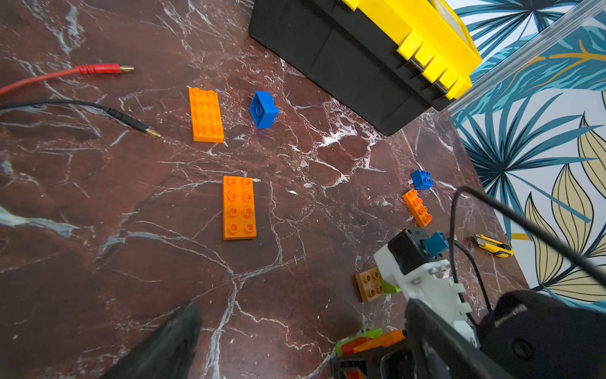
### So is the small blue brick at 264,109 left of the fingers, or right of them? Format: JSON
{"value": "left"}

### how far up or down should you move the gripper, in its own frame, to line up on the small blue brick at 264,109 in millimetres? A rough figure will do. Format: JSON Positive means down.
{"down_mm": -51}

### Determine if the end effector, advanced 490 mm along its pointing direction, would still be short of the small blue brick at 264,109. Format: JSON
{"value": false}

